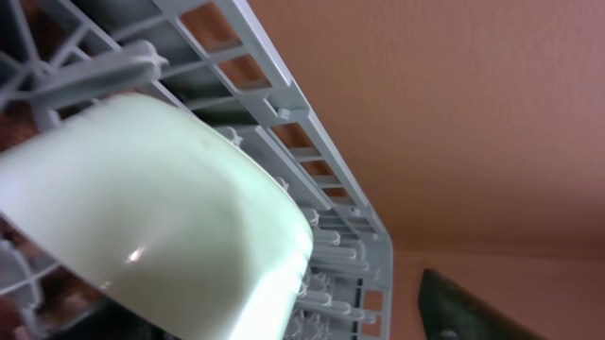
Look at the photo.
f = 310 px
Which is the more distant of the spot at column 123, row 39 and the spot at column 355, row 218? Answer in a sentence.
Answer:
The spot at column 355, row 218 is deeper.
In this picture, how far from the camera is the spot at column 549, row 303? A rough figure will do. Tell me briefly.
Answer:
52 cm or so.
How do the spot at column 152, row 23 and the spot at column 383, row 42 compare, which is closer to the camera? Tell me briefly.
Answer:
Should be the spot at column 152, row 23.
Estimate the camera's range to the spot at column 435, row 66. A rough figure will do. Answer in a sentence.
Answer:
That's 25 cm.
